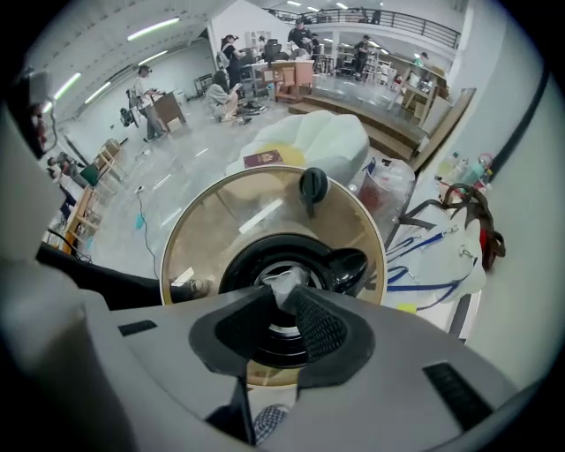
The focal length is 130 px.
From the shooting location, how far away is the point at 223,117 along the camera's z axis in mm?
1751

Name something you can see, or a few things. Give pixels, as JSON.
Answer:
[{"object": "tea bag", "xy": [285, 285]}]

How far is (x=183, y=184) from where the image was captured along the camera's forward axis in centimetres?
115.8

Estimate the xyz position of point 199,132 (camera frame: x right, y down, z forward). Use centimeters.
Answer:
(-136.3, -145.8, 170.8)

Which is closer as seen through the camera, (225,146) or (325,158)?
(325,158)

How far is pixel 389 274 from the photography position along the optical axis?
36.5 centimetres

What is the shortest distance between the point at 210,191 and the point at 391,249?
80.0 cm

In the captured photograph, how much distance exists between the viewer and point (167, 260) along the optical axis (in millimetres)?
278

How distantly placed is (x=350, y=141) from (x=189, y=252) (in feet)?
2.40

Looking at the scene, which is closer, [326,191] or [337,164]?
[326,191]

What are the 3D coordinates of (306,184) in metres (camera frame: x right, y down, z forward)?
(0.058, -0.100, 0.334)

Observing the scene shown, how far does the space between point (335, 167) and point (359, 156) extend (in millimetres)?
126

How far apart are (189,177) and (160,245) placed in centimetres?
75.8

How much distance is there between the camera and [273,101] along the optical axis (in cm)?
208.9

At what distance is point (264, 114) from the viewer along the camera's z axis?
178.7cm

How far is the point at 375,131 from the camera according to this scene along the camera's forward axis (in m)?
1.23

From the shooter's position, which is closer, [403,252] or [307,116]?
[403,252]

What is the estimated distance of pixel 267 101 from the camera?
2.11 metres
